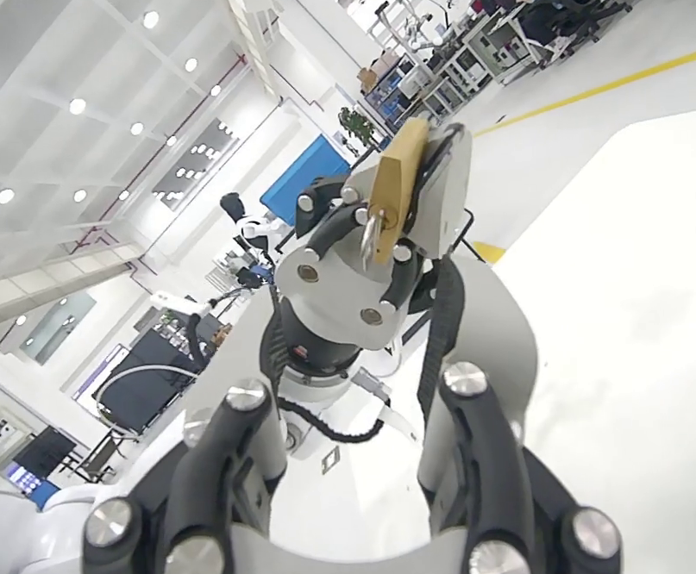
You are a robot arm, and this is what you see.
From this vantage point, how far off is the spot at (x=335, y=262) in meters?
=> 0.203m.
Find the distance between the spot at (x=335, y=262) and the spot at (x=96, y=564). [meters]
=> 0.156m.
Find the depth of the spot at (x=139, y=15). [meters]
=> 4.005m.
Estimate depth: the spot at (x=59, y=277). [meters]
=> 5.325m.
